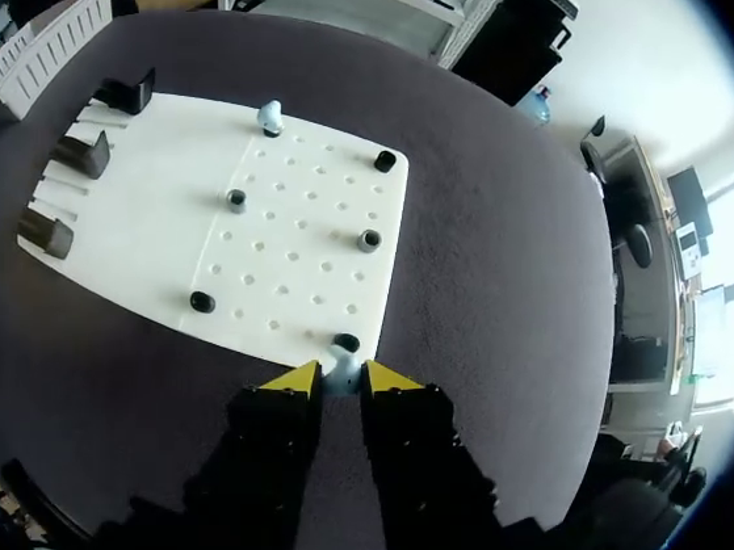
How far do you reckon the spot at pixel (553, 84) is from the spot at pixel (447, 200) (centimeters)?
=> About 185.0 centimeters.
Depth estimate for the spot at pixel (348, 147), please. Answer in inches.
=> About 7.1 inches.
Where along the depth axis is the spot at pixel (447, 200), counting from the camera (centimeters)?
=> About 20.6 centimeters.
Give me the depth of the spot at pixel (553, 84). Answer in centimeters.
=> About 113.8 centimeters.
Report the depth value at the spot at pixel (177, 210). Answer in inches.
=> About 5.3 inches.
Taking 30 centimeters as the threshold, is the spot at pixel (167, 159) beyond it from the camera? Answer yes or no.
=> No.
